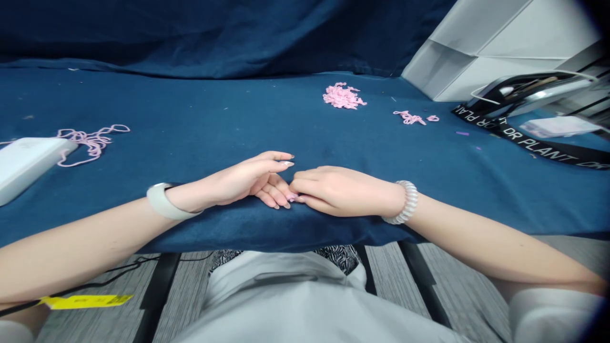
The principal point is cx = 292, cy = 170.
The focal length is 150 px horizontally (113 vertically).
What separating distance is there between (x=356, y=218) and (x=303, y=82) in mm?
563

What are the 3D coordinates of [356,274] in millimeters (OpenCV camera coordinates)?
(134, 290, 316)

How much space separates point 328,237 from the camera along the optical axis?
0.19 metres

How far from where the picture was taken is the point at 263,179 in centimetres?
20.3

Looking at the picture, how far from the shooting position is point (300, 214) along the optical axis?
0.21 m

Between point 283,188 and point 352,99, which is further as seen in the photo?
point 352,99

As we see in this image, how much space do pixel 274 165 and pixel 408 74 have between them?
0.72 metres

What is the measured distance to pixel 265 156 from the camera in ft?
0.66

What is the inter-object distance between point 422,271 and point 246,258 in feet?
1.14

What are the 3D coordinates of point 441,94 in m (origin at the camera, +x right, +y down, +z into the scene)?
(0.425, -0.292, 0.428)

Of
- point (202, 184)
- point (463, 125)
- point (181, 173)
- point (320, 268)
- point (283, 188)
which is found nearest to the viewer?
point (202, 184)

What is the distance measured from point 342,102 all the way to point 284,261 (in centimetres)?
50.5

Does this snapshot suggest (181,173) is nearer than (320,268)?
Yes

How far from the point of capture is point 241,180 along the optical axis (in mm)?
145

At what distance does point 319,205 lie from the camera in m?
0.18

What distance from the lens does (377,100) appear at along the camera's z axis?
43.0cm

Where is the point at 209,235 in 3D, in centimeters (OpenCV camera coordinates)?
(-10.4, 10.6, 18.7)

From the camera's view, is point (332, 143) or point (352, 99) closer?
point (332, 143)

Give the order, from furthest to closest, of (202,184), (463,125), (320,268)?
1. (463,125)
2. (320,268)
3. (202,184)

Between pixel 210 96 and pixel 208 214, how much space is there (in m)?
0.41

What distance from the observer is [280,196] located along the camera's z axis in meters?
0.20

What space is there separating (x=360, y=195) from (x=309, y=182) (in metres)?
0.06

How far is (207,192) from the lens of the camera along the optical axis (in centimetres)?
14.5
